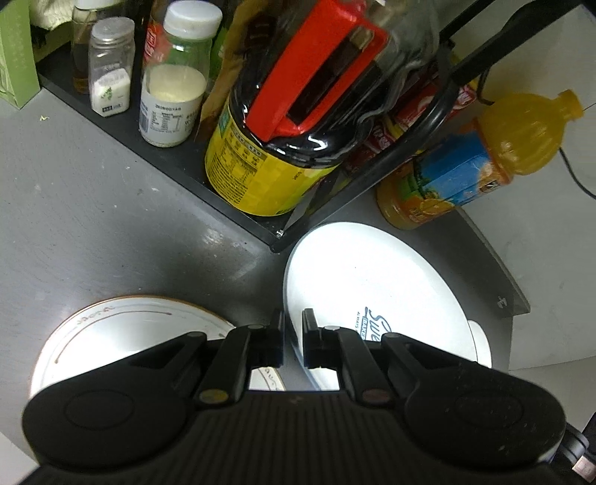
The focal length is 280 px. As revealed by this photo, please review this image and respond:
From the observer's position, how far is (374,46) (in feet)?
0.333

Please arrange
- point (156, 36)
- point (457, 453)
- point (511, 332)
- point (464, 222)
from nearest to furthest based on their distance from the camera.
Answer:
1. point (457, 453)
2. point (156, 36)
3. point (464, 222)
4. point (511, 332)

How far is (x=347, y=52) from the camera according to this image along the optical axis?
0.353 feet

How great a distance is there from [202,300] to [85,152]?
175 millimetres

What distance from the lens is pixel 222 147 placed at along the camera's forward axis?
0.175 m

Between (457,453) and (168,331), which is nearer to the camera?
(457,453)

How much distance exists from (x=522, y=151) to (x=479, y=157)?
0.047m

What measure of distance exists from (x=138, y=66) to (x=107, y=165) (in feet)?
0.334

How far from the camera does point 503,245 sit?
379 mm

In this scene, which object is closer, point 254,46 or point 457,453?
point 457,453

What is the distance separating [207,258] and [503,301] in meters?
0.558

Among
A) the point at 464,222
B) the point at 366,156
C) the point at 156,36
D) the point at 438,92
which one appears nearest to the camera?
the point at 438,92

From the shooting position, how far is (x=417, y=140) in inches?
4.45

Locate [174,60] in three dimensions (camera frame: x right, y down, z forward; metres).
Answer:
(-0.090, -0.136, 0.154)

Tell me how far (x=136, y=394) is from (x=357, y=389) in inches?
2.19

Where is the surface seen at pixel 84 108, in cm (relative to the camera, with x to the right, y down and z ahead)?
(-20.1, -13.2, 17.7)

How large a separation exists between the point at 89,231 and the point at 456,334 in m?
0.324

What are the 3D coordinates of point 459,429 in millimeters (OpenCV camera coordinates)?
(34, 38, 42)

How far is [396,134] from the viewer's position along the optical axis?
0.252m

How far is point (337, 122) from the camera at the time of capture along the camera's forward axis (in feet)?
0.492

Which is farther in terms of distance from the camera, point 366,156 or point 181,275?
point 366,156

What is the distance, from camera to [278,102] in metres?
0.128

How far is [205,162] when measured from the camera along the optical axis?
0.211 meters
